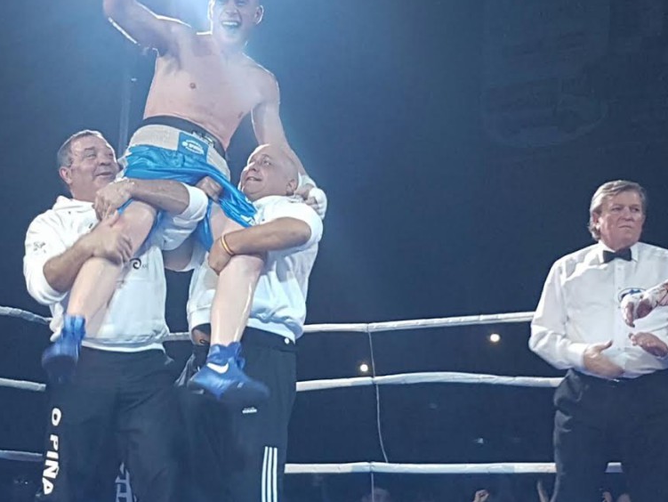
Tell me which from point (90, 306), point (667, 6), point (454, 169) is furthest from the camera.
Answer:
point (454, 169)

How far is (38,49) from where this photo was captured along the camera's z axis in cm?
520

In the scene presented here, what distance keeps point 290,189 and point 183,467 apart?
0.78m

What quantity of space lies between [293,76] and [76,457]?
307 cm

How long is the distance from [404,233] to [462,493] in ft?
4.43

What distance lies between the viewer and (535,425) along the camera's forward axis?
16.6ft

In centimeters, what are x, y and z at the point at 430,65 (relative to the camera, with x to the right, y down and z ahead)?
(48, -91, 464)

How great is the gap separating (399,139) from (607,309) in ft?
8.51

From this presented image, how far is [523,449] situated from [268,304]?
3.10 meters

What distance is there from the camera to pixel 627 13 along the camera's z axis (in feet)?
13.1

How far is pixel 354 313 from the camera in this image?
5.13m

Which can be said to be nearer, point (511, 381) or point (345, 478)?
point (511, 381)

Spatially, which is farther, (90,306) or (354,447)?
(354,447)

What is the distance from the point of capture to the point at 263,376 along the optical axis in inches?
86.4

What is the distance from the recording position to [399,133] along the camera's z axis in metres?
4.78

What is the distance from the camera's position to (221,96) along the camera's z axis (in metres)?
2.53

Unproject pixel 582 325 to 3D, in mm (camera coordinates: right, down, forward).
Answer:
(610, 183, 2327)

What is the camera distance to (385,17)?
15.5ft

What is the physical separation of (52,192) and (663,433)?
4.05 metres

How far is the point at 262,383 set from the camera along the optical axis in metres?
2.16

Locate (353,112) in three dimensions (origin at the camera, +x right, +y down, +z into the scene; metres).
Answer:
(0.10, -0.71, 4.82)

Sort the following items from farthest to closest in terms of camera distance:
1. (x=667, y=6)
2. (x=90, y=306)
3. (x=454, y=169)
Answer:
(x=454, y=169) → (x=667, y=6) → (x=90, y=306)

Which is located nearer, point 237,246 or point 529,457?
point 237,246
